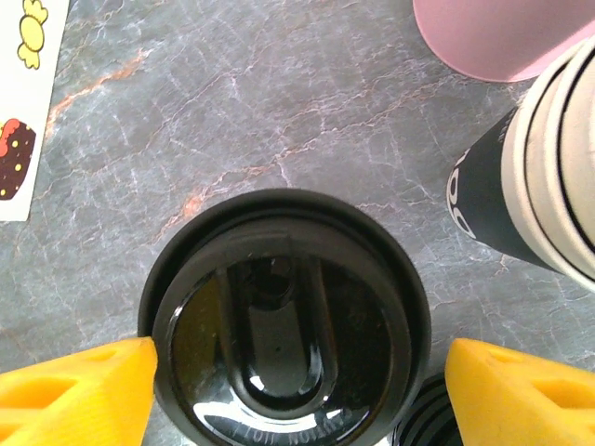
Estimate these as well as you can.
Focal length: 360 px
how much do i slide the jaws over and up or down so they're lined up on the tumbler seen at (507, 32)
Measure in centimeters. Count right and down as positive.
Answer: [9.9, -7.8]
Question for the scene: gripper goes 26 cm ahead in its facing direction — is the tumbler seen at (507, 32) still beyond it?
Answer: no
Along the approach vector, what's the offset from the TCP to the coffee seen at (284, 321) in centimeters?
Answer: 0.7
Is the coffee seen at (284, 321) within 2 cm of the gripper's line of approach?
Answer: yes
